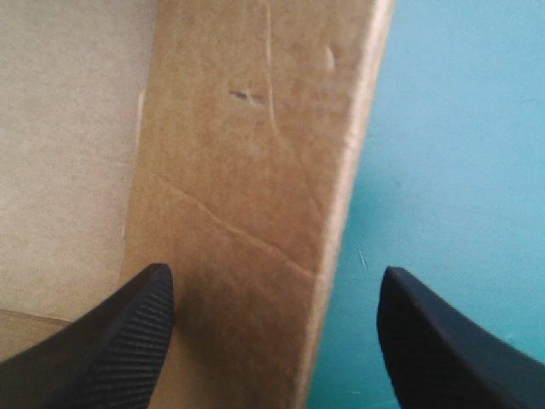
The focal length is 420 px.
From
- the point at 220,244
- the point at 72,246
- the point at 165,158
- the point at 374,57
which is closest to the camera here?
the point at 374,57

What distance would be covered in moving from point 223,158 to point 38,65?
0.122 m

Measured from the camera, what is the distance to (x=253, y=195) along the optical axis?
10.0cm

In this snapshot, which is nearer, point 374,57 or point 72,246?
point 374,57

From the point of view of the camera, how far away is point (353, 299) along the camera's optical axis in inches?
7.58

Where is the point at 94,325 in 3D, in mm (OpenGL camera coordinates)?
(-35, -28, -85)

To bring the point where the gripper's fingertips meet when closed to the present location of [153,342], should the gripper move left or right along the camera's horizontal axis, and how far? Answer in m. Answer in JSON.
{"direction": "left", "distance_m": 0.031}

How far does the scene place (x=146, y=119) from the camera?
0.168 metres

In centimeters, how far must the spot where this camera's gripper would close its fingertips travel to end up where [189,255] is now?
2.8

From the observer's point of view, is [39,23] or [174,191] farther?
[39,23]

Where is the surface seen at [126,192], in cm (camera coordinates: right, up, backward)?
(-6.5, -0.4, -18.9)

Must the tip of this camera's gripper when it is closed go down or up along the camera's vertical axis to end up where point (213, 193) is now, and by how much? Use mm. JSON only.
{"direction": "up", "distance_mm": 30}

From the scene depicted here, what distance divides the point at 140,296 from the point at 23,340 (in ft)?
0.443

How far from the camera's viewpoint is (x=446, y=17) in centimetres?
17.3

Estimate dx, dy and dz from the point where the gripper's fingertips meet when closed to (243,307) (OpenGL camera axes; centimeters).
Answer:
(-0.8, 0.3, 2.2)

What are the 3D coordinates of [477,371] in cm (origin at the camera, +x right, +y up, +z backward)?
(3.4, -3.1, -7.1)

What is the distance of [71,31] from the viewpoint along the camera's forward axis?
0.599ft

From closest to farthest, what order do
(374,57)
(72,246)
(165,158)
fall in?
(374,57) → (165,158) → (72,246)

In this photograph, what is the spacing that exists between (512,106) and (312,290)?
0.466 feet

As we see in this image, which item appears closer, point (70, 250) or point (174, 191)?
point (174, 191)

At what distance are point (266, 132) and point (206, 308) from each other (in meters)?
0.053

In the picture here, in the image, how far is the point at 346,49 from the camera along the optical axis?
0.256 feet

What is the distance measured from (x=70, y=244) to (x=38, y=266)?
1.9cm

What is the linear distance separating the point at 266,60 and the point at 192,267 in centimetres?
6.4

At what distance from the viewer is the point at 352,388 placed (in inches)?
7.83

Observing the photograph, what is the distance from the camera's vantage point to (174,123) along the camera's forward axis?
0.468 ft

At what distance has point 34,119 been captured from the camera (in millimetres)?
187
